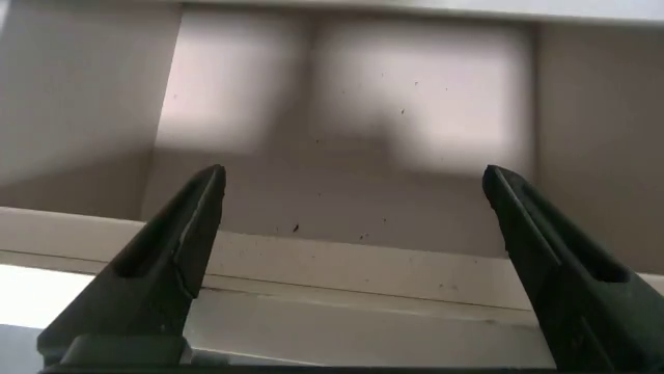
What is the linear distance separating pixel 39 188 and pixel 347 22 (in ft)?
0.84

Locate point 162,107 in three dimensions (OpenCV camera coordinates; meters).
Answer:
(-0.148, -0.069, 0.297)

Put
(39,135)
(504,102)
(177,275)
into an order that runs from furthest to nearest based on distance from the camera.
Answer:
(504,102), (39,135), (177,275)

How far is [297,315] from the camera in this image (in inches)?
4.38

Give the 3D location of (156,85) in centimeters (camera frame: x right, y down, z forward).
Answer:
(-14.8, -8.5, 28.5)

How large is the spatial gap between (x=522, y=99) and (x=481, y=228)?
11.1 cm

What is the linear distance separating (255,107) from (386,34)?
0.431 ft

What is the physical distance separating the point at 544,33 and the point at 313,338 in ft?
0.99

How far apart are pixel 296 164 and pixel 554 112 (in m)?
0.21

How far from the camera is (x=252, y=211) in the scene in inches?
11.19

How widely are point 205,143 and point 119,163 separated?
0.231ft

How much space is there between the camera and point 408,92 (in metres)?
0.29

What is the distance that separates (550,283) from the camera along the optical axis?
0.09m

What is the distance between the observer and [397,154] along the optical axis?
283 mm

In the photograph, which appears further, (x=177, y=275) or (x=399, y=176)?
(x=399, y=176)

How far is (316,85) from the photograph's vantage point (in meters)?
0.30

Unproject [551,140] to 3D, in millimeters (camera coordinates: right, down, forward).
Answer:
(168, -34, 256)

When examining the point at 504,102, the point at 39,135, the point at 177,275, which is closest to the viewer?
the point at 177,275

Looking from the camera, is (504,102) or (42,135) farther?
(504,102)

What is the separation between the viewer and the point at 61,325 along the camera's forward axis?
2.47 inches

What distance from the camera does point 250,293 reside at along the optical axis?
0.364ft

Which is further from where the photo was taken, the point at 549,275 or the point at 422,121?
the point at 422,121

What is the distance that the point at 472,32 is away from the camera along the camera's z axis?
287mm
